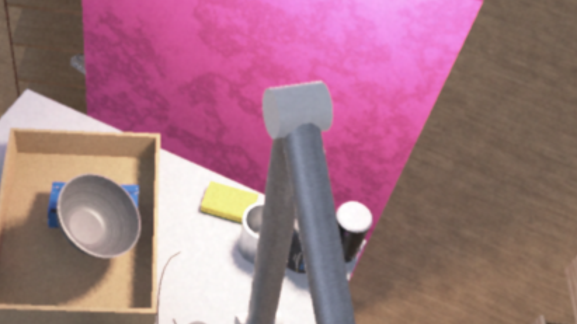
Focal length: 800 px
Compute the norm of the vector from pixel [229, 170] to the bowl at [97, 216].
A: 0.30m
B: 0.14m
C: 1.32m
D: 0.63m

D: 0.63m

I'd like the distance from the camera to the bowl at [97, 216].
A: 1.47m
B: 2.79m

A: 1.47m

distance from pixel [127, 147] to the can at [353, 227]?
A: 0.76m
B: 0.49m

B: 0.49m

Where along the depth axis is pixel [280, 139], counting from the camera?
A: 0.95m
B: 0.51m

A: 0.95m

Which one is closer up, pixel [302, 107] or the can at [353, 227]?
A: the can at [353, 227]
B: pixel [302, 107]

B: pixel [302, 107]

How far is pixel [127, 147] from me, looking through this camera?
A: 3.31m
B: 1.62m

B: 1.62m

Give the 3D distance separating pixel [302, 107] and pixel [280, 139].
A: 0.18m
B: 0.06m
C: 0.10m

B: 0.06m

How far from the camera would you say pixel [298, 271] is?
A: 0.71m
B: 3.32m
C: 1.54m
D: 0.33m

C: 1.54m

